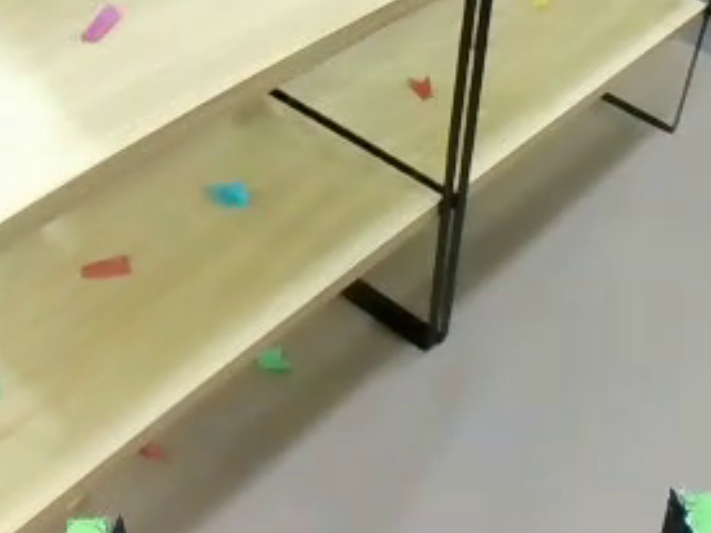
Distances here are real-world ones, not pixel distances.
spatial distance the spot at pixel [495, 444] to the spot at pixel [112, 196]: 33 cm
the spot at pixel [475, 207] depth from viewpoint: 87 cm
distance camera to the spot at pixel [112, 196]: 63 cm
